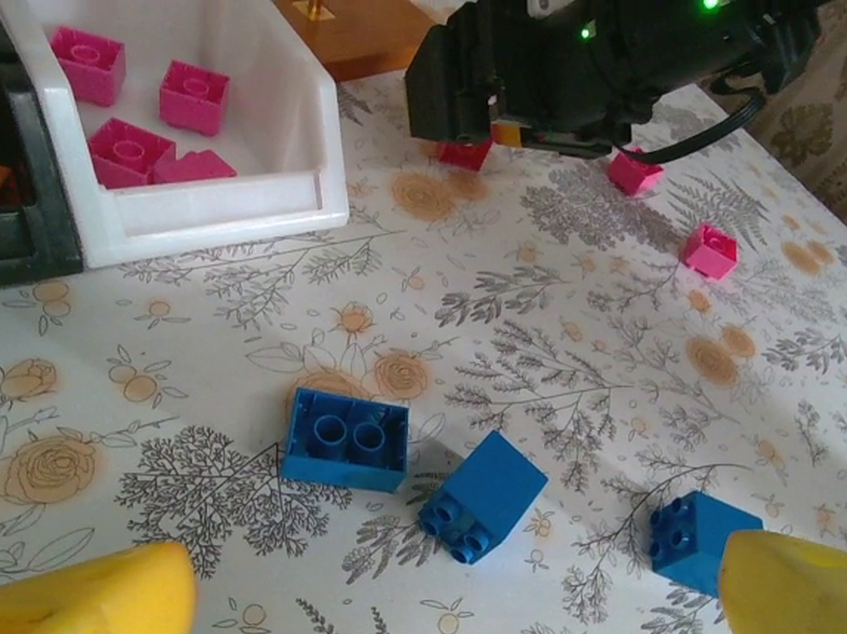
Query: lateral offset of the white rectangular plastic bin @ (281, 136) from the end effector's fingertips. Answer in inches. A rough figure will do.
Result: 4 inches to the left
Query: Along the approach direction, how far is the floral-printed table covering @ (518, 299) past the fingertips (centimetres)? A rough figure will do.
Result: about 26 centimetres
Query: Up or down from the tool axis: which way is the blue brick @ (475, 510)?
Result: down
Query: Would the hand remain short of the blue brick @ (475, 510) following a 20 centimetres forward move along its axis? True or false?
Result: false
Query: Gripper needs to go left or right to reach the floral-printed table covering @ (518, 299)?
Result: right
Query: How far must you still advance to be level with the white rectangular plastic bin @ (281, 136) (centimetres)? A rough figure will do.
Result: about 26 centimetres
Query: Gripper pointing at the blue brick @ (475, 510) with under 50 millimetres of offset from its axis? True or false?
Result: false
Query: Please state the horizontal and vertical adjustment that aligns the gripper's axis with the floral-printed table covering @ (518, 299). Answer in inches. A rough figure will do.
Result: 2 inches to the right; 2 inches down
